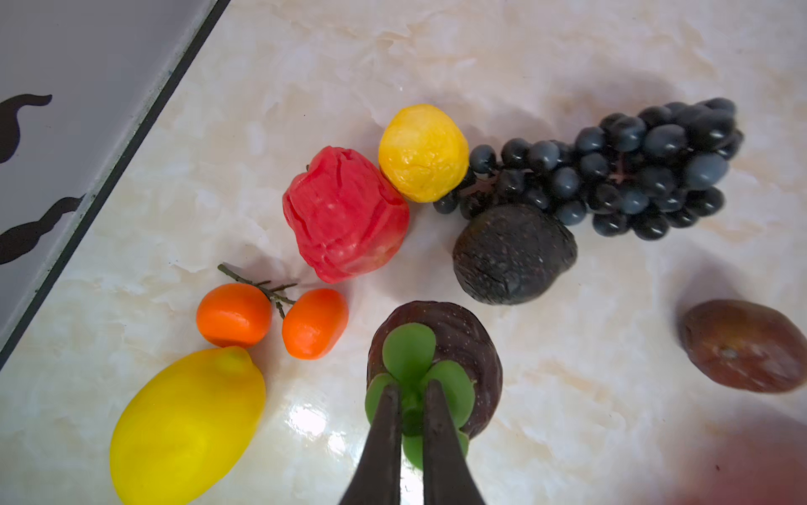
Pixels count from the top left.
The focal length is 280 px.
Input: Is the dark fruit at [514, 248]'s width bigger than 200 millimetres?
Output: no
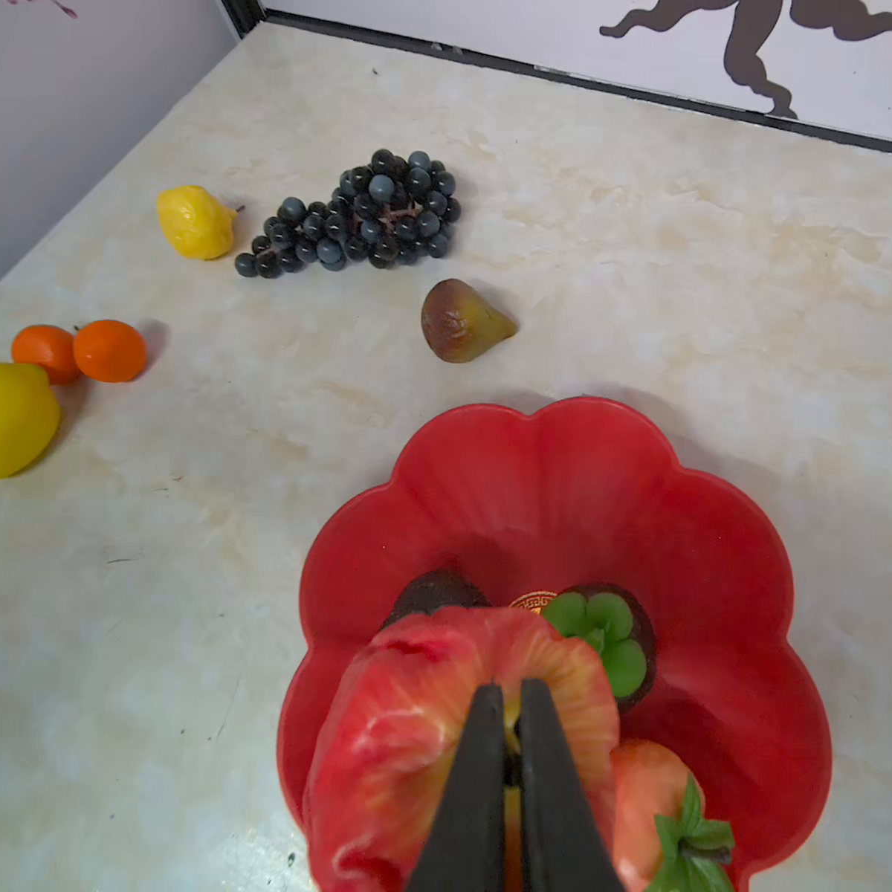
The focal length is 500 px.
Input: Is the pear at [464, 326]'s width bigger than 39 millimetres?
Output: yes
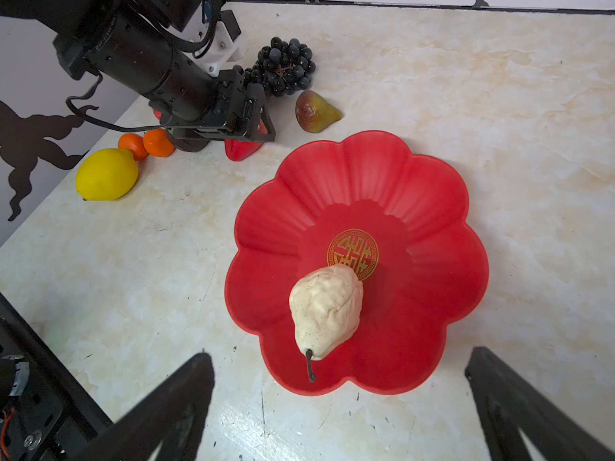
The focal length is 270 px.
Input: Is the red flower bowl at [365, 205]'s width bigger than 100 millimetres?
Output: yes
